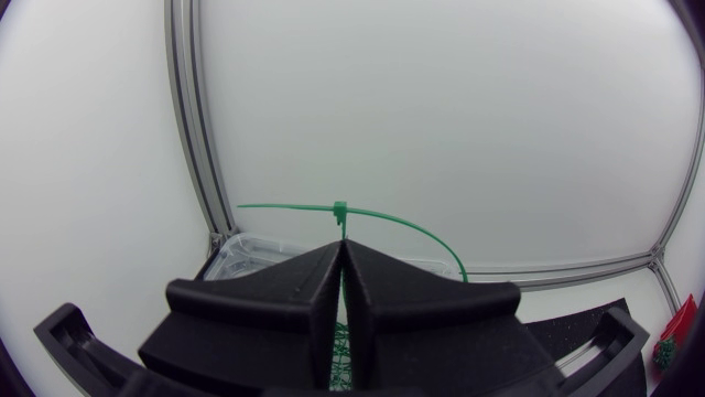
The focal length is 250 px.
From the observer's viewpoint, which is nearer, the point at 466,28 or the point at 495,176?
the point at 466,28

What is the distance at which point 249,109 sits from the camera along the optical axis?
1.127 ft

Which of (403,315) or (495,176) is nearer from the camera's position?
(403,315)

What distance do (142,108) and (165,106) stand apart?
4.5 cm

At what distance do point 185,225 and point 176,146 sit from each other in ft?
0.435

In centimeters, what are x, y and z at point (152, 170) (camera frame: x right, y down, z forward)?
(-26.5, -1.3, 27.7)

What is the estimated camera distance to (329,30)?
0.880ft

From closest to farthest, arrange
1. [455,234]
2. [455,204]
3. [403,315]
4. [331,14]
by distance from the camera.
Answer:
[403,315] < [331,14] < [455,204] < [455,234]

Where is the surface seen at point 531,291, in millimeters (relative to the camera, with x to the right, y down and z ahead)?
(397, 234, 372)

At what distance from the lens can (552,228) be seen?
347 mm

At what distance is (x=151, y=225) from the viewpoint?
279 millimetres

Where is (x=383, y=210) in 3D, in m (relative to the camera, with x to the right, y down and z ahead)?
(0.067, 0.048, 0.392)

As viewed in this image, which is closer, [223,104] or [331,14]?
[331,14]

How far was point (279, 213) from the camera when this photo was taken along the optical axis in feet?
1.444

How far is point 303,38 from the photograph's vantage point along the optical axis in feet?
0.913

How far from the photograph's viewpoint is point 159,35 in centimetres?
23.4

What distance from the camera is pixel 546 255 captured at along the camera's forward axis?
38.0cm

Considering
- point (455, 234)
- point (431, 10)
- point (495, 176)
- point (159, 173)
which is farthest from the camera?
point (455, 234)

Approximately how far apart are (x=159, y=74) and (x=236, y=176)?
223 mm

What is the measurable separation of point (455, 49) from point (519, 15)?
109 mm

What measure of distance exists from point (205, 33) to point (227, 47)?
5.0 centimetres

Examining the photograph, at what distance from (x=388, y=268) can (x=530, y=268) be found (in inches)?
20.70

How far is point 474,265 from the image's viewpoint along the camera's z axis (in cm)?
41.8
